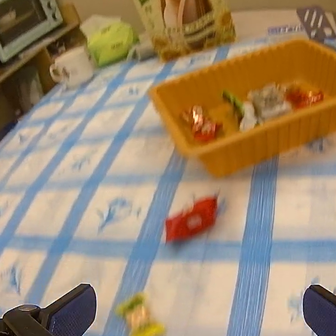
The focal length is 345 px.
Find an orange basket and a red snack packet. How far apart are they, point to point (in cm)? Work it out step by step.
Orange basket: pixel (333, 72), depth ≈ 45.5 cm
Red snack packet: pixel (192, 219), depth ≈ 34.8 cm
Difference across the image ≈ 29.4 cm
Depth difference = 45.5 − 34.8 = 10.7 cm
Straight-line distance = √(difference across the image² + depth difference²) = √(29.4² + 10.7²) = 31.3 cm
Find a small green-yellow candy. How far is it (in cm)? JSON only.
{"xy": [139, 318], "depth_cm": 29.4}
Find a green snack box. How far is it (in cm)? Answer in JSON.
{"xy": [182, 6], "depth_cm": 66.6}
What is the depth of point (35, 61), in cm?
133.5
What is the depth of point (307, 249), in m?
0.313
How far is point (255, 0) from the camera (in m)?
1.220
